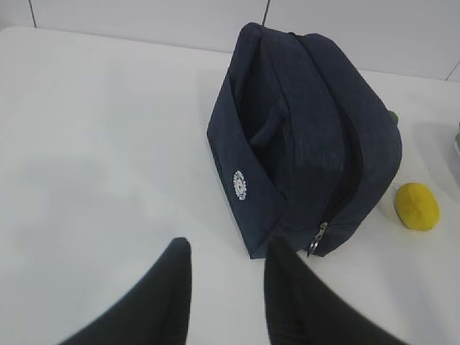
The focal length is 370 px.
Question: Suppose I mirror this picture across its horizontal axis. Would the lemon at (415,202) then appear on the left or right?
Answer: right

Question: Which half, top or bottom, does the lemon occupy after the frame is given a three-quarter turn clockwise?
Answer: top

